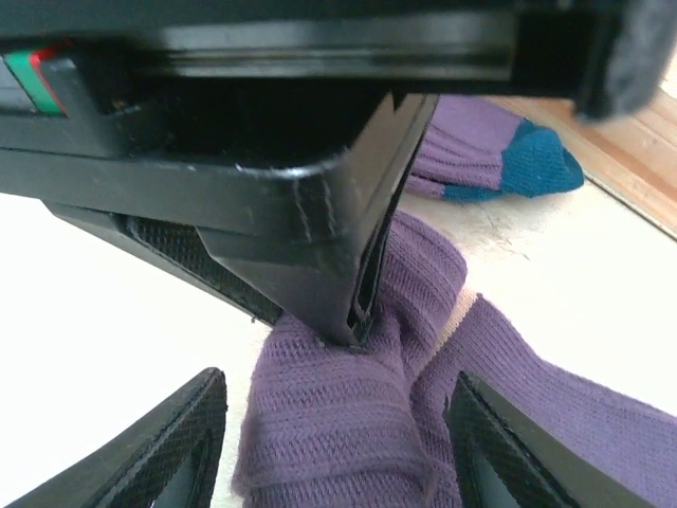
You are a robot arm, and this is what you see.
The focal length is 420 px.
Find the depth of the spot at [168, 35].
1.5 inches.
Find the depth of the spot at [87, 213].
2.5 inches.
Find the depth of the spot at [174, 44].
1.6 inches.
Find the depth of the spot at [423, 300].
4.9 inches.
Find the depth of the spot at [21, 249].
5.9 inches.
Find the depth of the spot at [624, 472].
4.9 inches.
